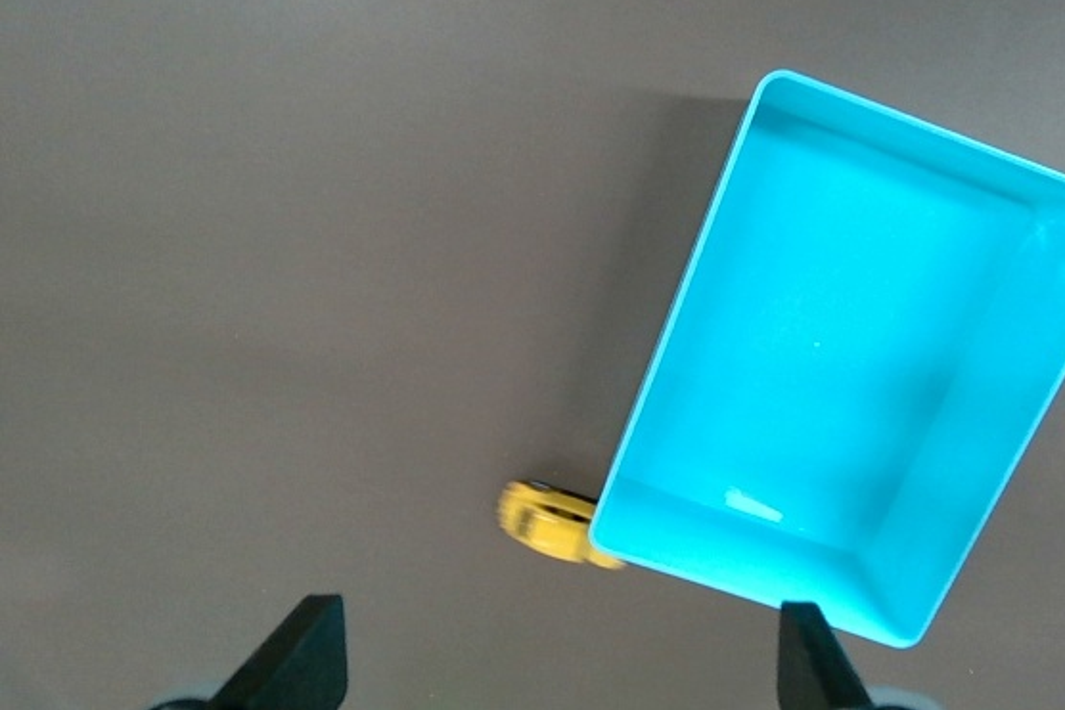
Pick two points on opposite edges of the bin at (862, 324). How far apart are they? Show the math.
Physical size ≈ 24.9 cm
Edge pixels: (674, 303), (1029, 437)
Size in pixels = √((1029 − 674)² + (437 − 303)²) = 379 px
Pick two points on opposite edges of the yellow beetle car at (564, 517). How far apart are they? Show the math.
Physical size ≈ 5.2 cm
Edge pixels: (553, 558), (571, 494)
Size in pixels = √((571 − 553)² + (558 − 494)²) = 66 px
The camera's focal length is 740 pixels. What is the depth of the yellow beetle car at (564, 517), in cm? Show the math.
Distance from the camera = focal length × physical size ÷ size in pixels = 740 × 5.2 ÷ 66 = 58.3 cm
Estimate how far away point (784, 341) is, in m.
0.552
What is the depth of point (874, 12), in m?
0.490
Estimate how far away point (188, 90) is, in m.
0.519
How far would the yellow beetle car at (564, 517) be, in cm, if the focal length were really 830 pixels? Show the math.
Distance from the camera = focal length × physical size ÷ size in pixels = 830 × 5.2 ÷ 66 = 65.4 cm
